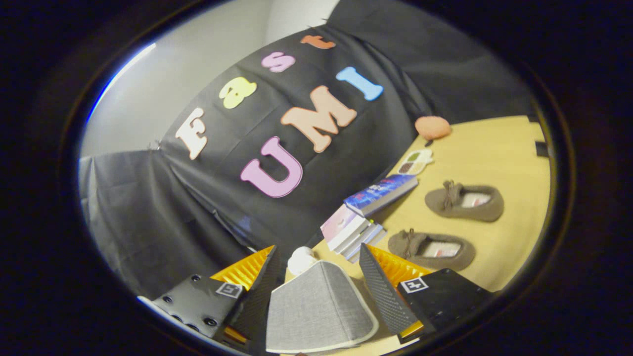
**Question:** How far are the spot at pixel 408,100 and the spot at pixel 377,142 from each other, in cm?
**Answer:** 45.8 cm

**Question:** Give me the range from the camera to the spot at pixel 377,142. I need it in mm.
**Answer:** 901 mm

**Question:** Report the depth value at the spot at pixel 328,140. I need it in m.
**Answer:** 0.884 m

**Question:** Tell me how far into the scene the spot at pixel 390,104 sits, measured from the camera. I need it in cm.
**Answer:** 84.8 cm

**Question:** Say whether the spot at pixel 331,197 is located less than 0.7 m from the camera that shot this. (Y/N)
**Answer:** N

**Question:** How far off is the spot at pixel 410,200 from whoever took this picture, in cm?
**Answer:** 52.3 cm

